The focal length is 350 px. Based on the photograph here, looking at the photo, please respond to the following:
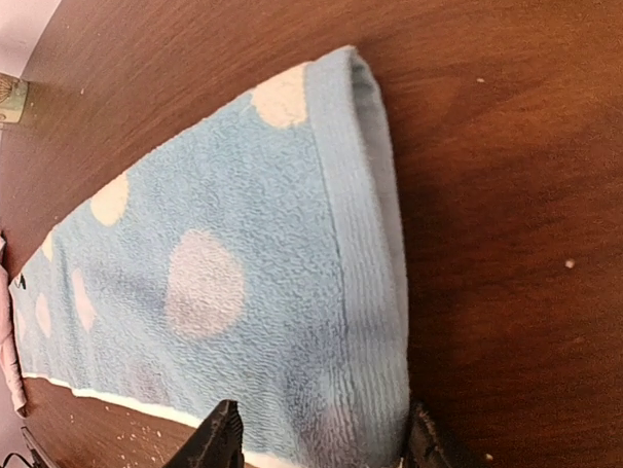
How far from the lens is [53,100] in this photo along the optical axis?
0.288 m

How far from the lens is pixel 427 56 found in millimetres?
91

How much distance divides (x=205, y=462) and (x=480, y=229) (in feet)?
0.285

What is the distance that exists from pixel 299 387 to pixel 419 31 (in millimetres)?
115

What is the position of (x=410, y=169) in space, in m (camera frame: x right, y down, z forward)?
(0.028, -0.018, 0.095)

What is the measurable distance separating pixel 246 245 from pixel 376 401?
0.063m

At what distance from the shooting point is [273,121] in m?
0.101

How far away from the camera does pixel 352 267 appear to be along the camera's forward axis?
8.8 cm

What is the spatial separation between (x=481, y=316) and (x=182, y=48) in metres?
0.178

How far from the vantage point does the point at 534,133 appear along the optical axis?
7.6 centimetres

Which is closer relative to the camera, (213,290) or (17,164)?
(213,290)

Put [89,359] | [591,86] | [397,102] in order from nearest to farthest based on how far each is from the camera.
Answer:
[591,86] < [397,102] < [89,359]

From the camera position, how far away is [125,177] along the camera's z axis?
0.156 metres

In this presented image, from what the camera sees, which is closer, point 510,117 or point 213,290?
point 510,117

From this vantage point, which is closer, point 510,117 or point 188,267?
point 510,117

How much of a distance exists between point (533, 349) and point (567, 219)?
0.114 feet

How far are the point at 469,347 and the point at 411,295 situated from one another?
0.022 m

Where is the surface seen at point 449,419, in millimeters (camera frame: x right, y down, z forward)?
(40, 54, 87)

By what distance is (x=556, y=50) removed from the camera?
70mm

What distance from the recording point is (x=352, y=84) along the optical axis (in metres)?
0.091

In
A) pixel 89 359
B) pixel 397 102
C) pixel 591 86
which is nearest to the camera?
pixel 591 86

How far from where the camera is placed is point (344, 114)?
3.40 inches

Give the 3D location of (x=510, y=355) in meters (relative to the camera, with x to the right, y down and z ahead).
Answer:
(0.053, 0.033, 0.079)
